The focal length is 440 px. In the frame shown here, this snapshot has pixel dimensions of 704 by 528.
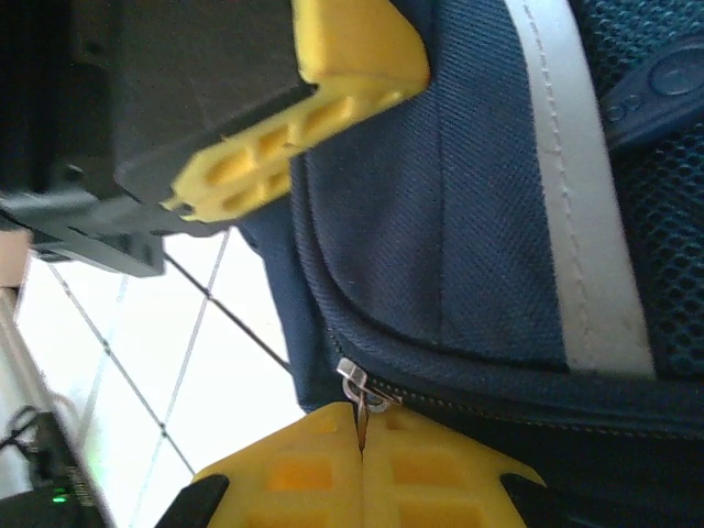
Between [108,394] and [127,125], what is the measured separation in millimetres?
323

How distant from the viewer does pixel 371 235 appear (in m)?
0.09

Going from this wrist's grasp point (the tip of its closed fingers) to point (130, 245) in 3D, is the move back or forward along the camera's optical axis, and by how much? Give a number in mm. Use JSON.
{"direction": "forward", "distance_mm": 19}

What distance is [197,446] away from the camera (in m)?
0.26

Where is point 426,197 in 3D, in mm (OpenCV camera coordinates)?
(15, -15, 89)

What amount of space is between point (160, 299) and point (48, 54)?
0.23 metres

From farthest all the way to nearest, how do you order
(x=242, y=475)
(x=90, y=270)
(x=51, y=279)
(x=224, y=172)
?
(x=51, y=279) → (x=90, y=270) → (x=224, y=172) → (x=242, y=475)

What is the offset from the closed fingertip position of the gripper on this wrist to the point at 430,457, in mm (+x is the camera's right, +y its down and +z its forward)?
(11, -4, -23)

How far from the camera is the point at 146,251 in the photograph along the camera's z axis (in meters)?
0.12

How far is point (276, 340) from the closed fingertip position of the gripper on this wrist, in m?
0.13

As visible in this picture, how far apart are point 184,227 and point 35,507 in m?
0.35

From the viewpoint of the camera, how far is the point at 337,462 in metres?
0.07

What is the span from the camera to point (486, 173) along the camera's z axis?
83 millimetres

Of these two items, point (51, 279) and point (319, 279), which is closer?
point (319, 279)

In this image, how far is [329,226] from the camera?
0.10 m

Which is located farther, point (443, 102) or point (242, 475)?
point (443, 102)

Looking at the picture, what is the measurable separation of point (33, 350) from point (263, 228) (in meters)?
0.44

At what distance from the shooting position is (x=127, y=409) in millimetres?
313

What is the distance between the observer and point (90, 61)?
0.257 ft

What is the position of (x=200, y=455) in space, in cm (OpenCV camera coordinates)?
(-8.9, 11.1, 25.5)

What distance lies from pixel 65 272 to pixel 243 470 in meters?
0.42

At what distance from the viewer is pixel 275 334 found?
0.22m

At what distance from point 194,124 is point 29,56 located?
3.3 cm

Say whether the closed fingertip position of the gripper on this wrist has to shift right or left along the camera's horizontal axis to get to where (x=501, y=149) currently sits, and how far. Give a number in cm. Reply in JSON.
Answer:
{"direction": "right", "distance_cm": 2.6}

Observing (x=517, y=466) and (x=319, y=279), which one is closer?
(x=517, y=466)

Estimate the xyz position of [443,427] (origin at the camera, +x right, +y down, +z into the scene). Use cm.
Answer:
(1.6, 2.8, 7.6)

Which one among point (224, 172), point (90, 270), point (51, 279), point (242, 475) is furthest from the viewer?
point (51, 279)
